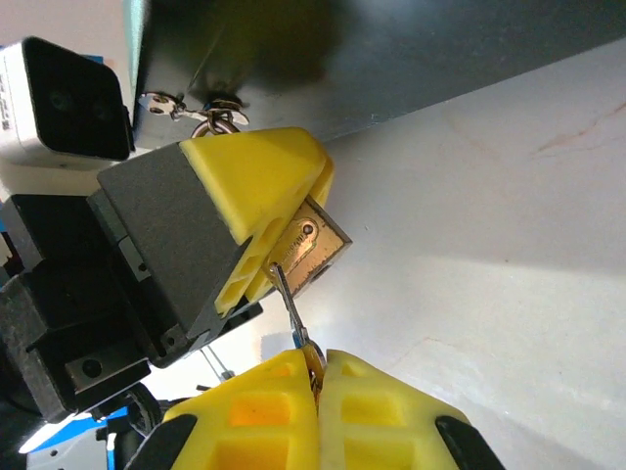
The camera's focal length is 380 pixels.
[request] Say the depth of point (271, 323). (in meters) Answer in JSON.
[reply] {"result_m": 0.352}
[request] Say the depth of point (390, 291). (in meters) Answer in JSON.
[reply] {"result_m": 0.189}
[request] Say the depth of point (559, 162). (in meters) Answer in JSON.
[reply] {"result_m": 0.111}
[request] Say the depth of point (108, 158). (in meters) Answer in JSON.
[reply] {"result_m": 0.156}
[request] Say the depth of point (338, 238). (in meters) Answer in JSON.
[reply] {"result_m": 0.123}
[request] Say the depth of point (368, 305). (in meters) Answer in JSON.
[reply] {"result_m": 0.207}
